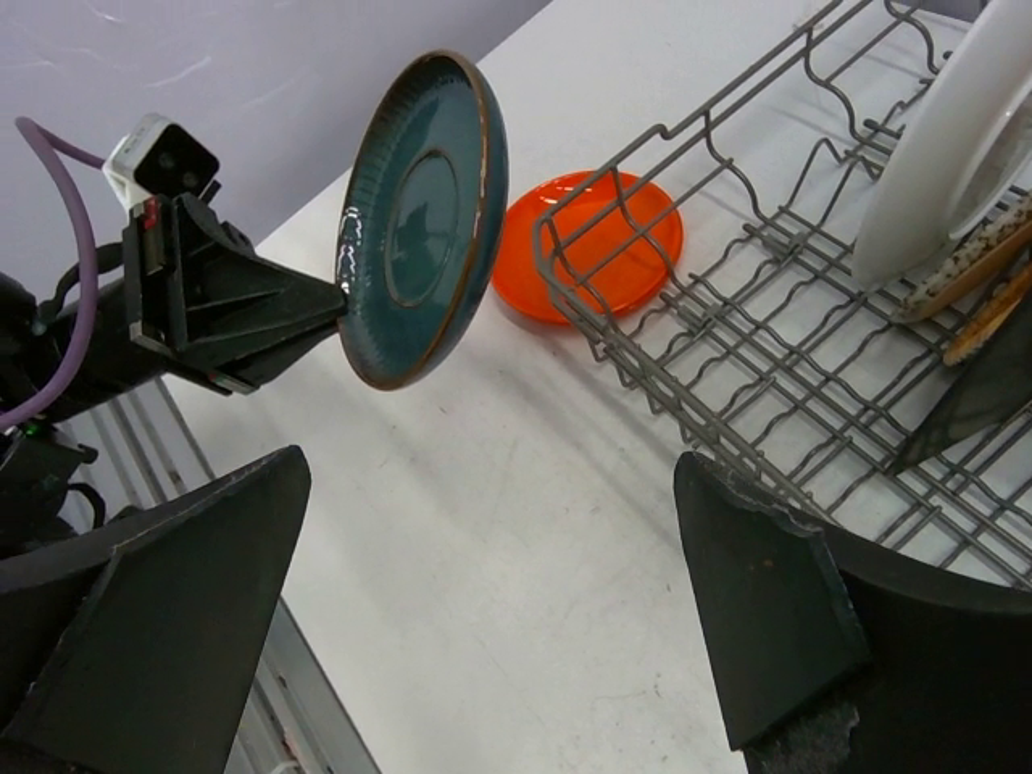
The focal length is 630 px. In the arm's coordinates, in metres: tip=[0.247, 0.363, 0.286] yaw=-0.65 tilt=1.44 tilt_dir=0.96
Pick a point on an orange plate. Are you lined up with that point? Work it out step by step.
Orange plate: at (632, 278)
Spot straight below the gripper: (641, 654)
Error right in the image ≈ 0.023 m
Error up in the image ≈ 0.257 m
Image right, in the arm's axes = (cos(yaw), sin(yaw)) = (cos(-0.65), sin(-0.65)) = (0.796, -0.605)
Image up, in the arm's axes = (-sin(yaw), cos(yaw)) = (0.605, 0.796)
Move = error right × image right + error up × image up = 0.023 × (0.796, -0.605) + 0.257 × (0.605, 0.796) = (0.174, 0.191) m
Goal = tip + move = (0.247, 0.363) + (0.174, 0.191) = (0.421, 0.554) m
Distance to move = √(0.174² + 0.191²) = 0.258 m
Lined up (within 0.02 m)? 0.258 ≥ 0.02, so no
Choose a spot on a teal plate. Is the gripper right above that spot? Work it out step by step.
Teal plate: at (428, 189)
Spot straight below the gripper: (641, 654)
Error right in the image ≈ -0.048 m
Error up in the image ≈ 0.161 m
Image right, in the arm's axes = (cos(yaw), sin(yaw)) = (cos(-0.65), sin(-0.65)) = (0.796, -0.605)
Image up, in the arm's axes = (-sin(yaw), cos(yaw)) = (0.605, 0.796)
Move = error right × image right + error up × image up = -0.048 × (0.796, -0.605) + 0.161 × (0.605, 0.796) = (0.059, 0.157) m
Goal = tip + move = (0.247, 0.363) + (0.059, 0.157) = (0.306, 0.520) m
Distance to move = √(0.059² + 0.157²) = 0.168 m
Lined up (within 0.02 m)? 0.168 ≥ 0.02, so no
